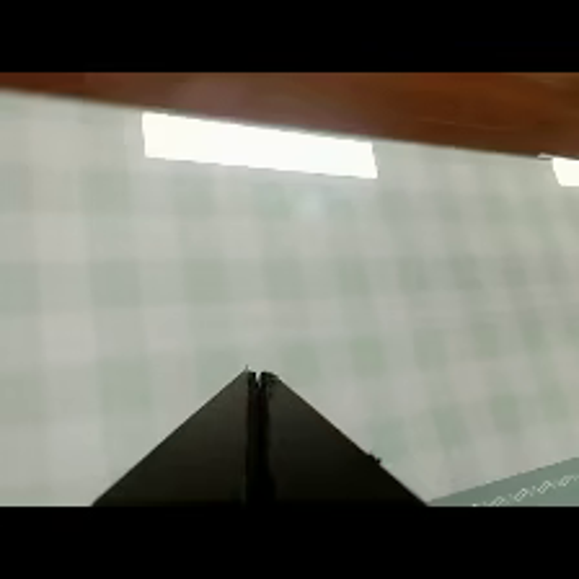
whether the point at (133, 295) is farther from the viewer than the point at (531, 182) nope
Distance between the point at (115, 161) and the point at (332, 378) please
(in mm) 264
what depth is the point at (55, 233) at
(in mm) 476
